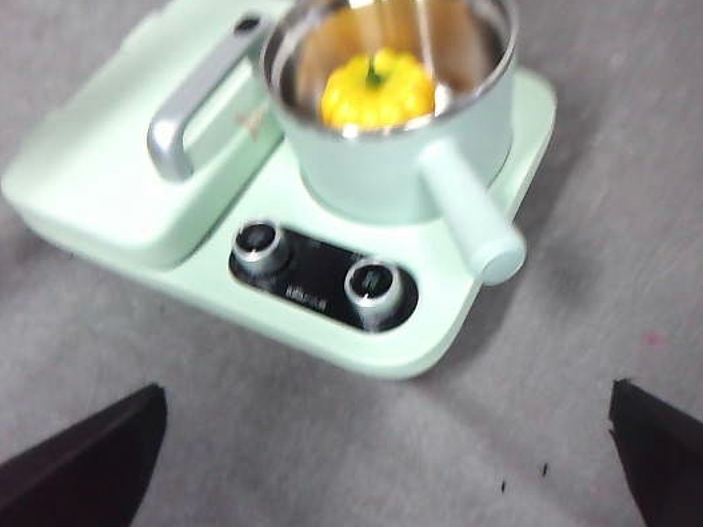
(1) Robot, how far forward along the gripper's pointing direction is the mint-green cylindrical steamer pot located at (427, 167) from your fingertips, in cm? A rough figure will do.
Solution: Counting only the direction the gripper points, the mint-green cylindrical steamer pot located at (427, 167) is ahead of the jaw tips by 23 centimeters.
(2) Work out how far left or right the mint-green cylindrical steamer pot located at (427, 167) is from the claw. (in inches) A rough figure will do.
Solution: Measured left/right from the fingertips, the mint-green cylindrical steamer pot located at (427, 167) sits 1 inch right.
